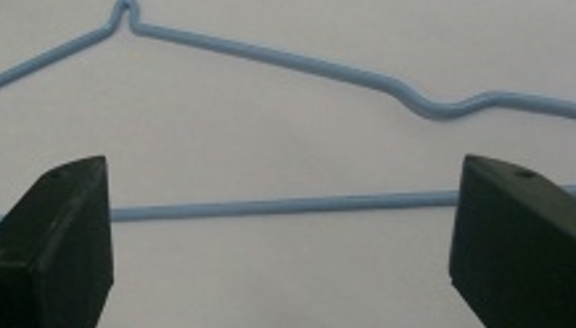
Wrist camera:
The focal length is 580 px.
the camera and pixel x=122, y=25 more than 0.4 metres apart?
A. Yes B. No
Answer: B. No
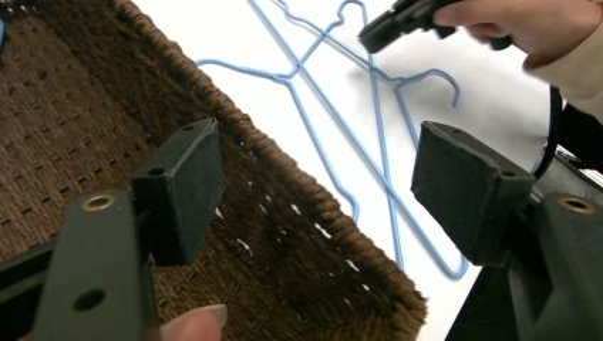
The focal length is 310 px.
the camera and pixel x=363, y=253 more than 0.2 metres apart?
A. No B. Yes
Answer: A. No
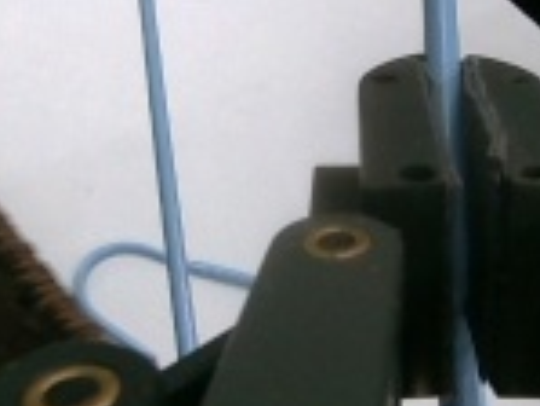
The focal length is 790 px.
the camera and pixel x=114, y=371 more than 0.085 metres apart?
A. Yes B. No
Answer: B. No
